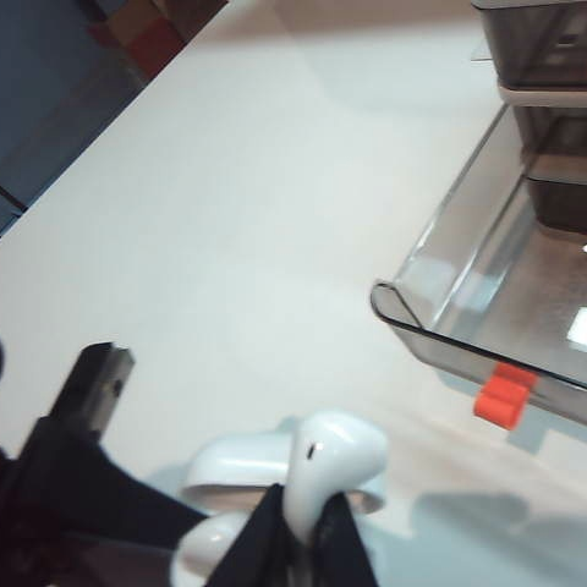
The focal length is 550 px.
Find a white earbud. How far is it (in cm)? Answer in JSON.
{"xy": [338, 449], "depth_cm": 9.1}
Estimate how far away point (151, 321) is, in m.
0.457
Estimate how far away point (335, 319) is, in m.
0.370
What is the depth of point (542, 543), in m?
0.240
